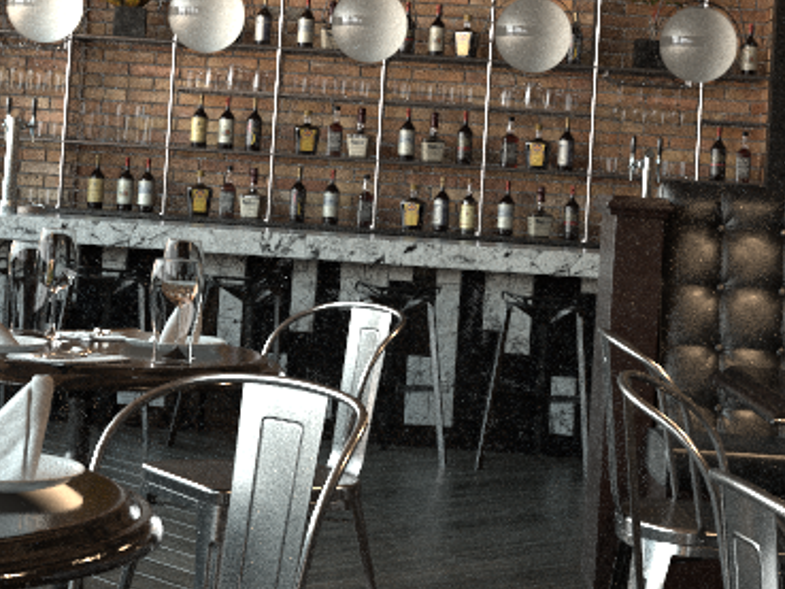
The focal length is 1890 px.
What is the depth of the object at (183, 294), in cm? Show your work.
Opposite edges: (199, 246), (185, 356)
Physical size ≈ 23.2 cm
Apparent size = √((199 − 185)² + (356 − 246)²) = 111 px
Distance = focal length × physical size / apparent size = 1890 × 23.2 / 111 = 395.0 cm
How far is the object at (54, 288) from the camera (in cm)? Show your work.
Opposite edges: (55, 228), (51, 335)
Physical size ≈ 23.4 cm
Apparent size = √((55 − 51)² + (335 − 228)²) = 107 px
Distance = focal length × physical size / apparent size = 1890 × 23.4 / 107 = 413.3 cm
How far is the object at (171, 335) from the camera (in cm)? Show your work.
Opposite edges: (117, 337), (234, 332)
Physical size ≈ 25.7 cm
Apparent size = √((234 − 117)² + (337 − 332)²) = 117 px
Distance = focal length × physical size / apparent size = 1890 × 25.7 / 117 = 415.2 cm
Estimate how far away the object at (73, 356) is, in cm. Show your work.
Opposite edges: (6, 358), (125, 355)
Physical size ≈ 23.6 cm
Apparent size = √((125 − 6)² + (358 − 355)²) = 119 px
Distance = focal length × physical size / apparent size = 1890 × 23.6 / 119 = 374.8 cm
